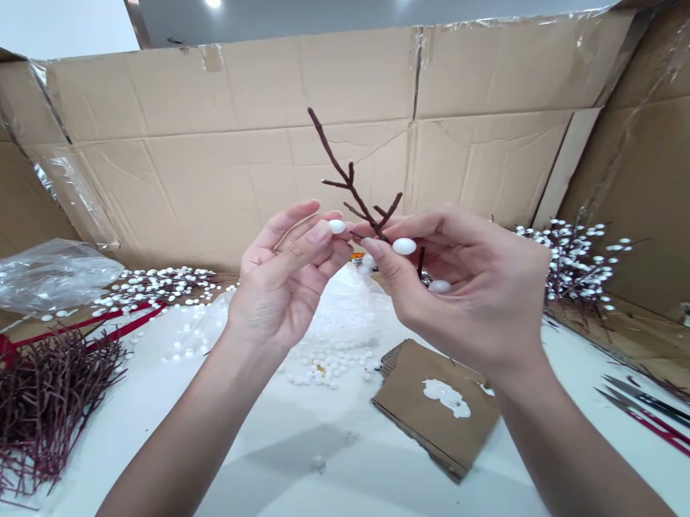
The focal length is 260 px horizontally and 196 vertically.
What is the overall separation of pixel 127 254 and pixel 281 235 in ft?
2.367

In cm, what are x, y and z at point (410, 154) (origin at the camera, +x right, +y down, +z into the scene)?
(13.6, -29.1, 55.5)

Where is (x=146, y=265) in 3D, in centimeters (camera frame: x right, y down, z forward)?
(-56.5, 2.7, 67.6)

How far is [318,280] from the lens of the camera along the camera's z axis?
0.180 meters

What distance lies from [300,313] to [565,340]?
476 millimetres

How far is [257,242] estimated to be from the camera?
0.174m

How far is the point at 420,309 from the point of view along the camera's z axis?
0.117 m

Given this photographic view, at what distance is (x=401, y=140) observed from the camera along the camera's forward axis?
0.534m

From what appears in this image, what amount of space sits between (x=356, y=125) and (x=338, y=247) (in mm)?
499

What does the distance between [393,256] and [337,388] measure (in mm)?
316

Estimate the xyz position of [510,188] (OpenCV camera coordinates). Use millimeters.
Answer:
(372, -212, 628)

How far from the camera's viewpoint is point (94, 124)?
45.3 centimetres

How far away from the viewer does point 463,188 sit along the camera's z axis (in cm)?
61.7

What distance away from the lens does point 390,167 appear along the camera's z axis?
566mm

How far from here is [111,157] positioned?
49.0 cm

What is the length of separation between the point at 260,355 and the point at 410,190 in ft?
1.862

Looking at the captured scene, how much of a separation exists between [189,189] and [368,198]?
0.416 meters

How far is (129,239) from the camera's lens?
0.611 metres
